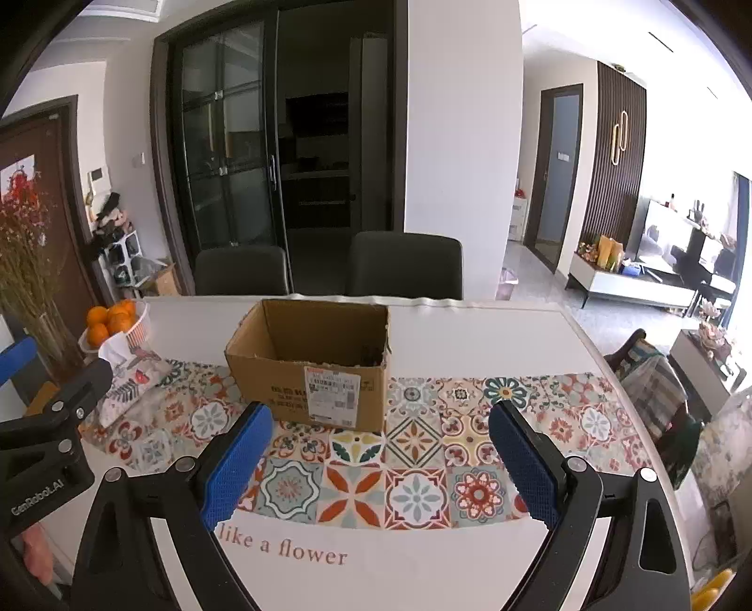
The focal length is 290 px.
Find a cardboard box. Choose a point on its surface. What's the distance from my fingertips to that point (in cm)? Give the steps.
Where the fingertips would meet: pixel (382, 403), depth ≈ 12.9 cm
Cardboard box: pixel (311, 382), depth ≈ 38.5 cm
Forward = object depth - fingertip depth = 38.5 - 12.9 = 25.6 cm
Right of the fingertips ≈ -9.4 cm
Down from the fingertips ≈ 4.4 cm
Distance = sqrt(forward^2 + right^2 + down^2) = sqrt(25.6^2 + (-9.4)^2 + 4.4^2) = 27.6 cm
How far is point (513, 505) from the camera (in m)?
0.330
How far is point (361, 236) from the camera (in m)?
0.930
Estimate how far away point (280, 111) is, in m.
2.642
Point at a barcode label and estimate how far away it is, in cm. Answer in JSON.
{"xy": [332, 393], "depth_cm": 39.5}
